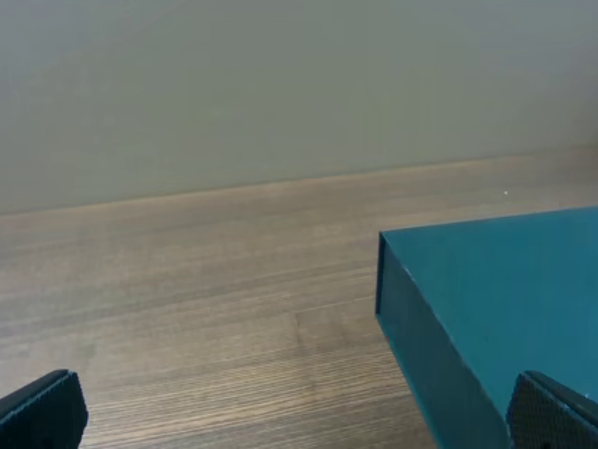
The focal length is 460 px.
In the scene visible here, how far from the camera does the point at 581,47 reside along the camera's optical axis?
2.116ft

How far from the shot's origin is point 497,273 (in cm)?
28.7

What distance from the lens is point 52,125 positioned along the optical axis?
54.6 cm

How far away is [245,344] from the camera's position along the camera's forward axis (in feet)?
1.17

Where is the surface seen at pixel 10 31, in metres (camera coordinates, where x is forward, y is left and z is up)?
(0.493, 0.312, 0.209)

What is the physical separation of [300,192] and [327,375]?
0.31 meters

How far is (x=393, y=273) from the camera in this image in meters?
0.32

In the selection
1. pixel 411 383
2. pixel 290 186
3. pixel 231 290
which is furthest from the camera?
pixel 290 186

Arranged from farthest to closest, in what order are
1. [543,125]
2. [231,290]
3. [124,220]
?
[543,125] → [124,220] → [231,290]

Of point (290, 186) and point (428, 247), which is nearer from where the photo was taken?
point (428, 247)

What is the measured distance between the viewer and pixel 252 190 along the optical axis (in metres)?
0.61

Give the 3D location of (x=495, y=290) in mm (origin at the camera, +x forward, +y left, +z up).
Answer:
(273, -118, -40)

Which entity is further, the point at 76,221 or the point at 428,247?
the point at 76,221

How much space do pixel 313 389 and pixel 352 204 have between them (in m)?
0.29

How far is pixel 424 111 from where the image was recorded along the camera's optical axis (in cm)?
64.0

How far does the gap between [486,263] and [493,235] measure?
0.04 metres

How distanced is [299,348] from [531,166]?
479 mm

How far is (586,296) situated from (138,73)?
502 mm

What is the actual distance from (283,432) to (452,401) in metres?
0.11

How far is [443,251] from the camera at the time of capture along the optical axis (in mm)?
312

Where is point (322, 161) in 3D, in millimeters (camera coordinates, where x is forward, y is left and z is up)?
(642, -33, 88)

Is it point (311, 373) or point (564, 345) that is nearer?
point (564, 345)

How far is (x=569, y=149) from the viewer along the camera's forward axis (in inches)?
27.47
